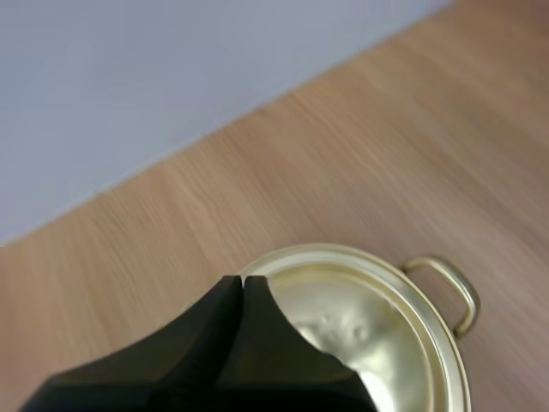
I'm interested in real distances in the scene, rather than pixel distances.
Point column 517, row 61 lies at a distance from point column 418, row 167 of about 20.1 centimetres.
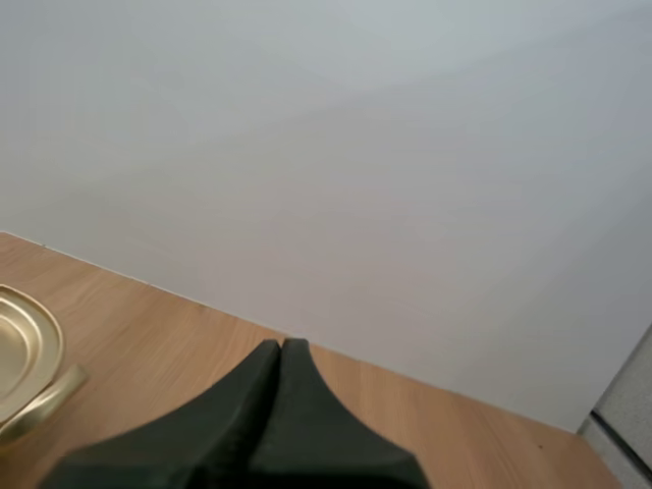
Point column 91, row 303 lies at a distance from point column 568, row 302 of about 55.5 centimetres.
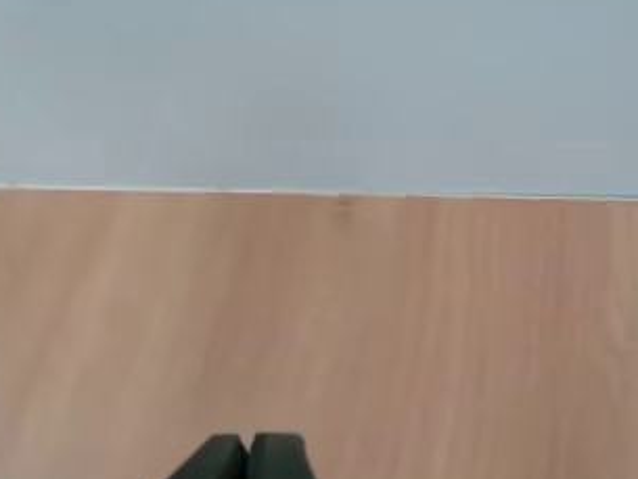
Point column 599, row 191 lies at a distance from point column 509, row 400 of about 11.3 centimetres.
